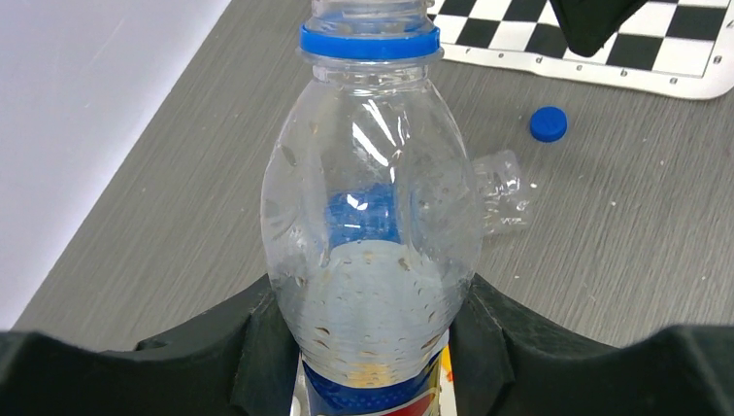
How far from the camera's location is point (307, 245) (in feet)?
0.293

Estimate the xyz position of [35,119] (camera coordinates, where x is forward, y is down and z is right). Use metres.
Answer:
(0.509, -0.106, -0.394)

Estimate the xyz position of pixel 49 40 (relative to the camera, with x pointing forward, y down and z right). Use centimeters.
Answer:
(49.7, -19.4, -36.8)

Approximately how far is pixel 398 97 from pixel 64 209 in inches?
24.68

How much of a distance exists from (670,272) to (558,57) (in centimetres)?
21.5

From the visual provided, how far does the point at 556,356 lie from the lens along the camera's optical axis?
58mm

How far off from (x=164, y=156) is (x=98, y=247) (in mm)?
140

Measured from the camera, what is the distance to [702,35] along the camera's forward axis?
34.5 cm

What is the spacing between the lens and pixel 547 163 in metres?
0.356

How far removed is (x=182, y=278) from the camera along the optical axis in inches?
18.19

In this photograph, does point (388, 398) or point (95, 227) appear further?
point (95, 227)

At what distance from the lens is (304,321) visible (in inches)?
3.83

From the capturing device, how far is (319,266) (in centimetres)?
8.9

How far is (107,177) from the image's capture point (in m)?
0.583

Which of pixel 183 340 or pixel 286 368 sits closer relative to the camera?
pixel 183 340

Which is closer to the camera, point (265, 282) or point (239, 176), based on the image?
point (265, 282)

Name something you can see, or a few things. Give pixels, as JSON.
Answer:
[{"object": "clear Pepsi bottle", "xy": [372, 225]}]

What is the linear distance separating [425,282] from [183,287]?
427mm
